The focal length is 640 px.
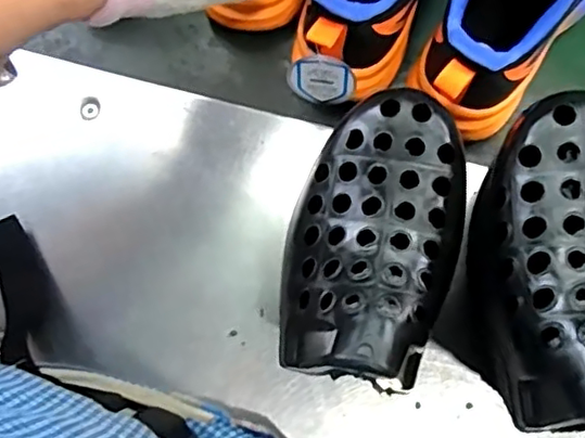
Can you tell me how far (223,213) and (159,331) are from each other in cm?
9.4

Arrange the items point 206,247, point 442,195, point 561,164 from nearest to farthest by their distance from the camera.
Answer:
point 561,164 < point 442,195 < point 206,247

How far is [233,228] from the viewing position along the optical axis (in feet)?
1.50

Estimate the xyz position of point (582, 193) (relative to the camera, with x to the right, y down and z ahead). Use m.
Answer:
(0.122, -0.011, 0.267)

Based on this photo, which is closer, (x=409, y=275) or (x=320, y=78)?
(x=409, y=275)

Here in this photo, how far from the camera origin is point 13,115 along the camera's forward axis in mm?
480

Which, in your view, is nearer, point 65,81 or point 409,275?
point 409,275

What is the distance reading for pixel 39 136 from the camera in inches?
18.85

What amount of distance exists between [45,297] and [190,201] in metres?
0.12

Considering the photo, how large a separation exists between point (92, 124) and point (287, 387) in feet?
0.79

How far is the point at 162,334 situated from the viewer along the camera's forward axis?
43.6 centimetres

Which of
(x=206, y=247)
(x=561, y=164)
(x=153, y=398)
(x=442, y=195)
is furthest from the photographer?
(x=206, y=247)

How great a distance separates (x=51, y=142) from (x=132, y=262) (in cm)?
11.1

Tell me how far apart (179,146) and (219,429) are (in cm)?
20.4

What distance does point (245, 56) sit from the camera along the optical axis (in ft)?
1.65

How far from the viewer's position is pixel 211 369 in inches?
17.00

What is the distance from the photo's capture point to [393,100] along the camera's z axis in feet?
1.02

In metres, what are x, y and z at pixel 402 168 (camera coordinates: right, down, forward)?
(0.052, -0.024, 0.303)

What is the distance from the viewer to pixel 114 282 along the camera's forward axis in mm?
452

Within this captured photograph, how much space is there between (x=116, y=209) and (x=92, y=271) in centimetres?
4.8

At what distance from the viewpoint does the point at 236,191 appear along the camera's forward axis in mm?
465

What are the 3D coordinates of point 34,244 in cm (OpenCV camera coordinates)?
(-18.2, 1.8, 45.6)

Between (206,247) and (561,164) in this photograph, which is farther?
(206,247)
